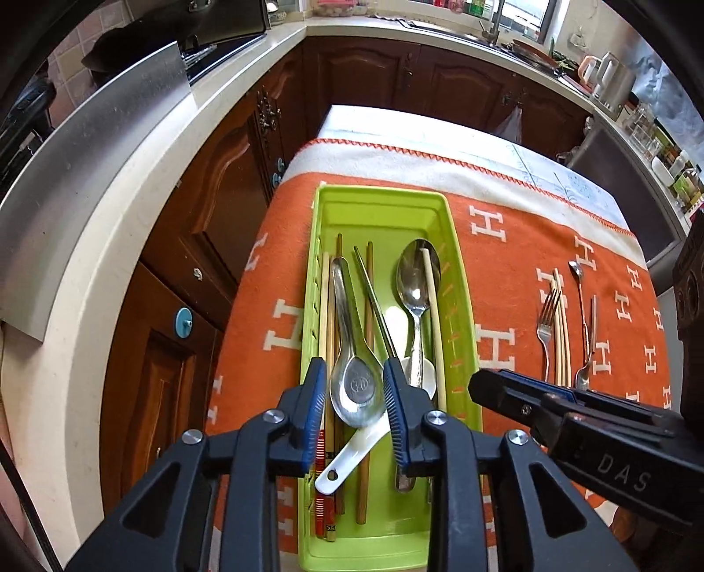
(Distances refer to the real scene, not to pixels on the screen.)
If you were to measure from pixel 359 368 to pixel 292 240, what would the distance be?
0.139 m

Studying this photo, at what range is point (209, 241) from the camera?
34.1cm

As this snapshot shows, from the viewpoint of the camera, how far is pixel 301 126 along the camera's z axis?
2.384 ft

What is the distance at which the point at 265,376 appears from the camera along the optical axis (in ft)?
0.655

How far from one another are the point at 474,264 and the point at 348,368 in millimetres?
166

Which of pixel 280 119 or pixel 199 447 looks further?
pixel 280 119

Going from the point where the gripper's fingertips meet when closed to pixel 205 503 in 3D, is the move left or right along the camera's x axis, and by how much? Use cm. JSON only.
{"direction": "left", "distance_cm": 4.1}

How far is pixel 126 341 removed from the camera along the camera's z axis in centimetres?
18.1

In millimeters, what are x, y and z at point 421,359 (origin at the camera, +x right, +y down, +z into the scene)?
(54, 47, 199)

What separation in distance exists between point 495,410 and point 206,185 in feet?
1.276

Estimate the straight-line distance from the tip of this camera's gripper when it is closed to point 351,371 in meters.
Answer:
0.060

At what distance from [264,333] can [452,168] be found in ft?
1.007

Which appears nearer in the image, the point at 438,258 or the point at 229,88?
the point at 438,258

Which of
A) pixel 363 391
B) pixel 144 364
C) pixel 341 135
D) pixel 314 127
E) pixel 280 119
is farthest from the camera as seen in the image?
pixel 314 127

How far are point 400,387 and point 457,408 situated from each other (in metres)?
0.106

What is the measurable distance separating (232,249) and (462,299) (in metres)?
0.370

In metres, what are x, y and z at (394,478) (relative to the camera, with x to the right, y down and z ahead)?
(0.034, 0.138, 0.171)

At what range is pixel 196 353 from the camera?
309 millimetres

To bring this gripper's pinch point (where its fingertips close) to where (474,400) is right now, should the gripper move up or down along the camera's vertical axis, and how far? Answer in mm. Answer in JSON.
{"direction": "down", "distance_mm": 20}

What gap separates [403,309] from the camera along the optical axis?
0.747 feet

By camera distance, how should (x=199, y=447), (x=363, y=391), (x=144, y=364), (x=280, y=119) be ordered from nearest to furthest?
(x=199, y=447), (x=363, y=391), (x=144, y=364), (x=280, y=119)

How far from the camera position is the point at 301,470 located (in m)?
0.066

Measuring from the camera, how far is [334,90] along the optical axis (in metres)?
0.712

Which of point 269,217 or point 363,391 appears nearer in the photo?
point 363,391

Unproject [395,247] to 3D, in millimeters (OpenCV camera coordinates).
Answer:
(43, -49, 252)

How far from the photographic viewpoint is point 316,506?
0.153 m

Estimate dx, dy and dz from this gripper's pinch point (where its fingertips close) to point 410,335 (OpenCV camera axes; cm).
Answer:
(4.9, -0.4, 8.8)
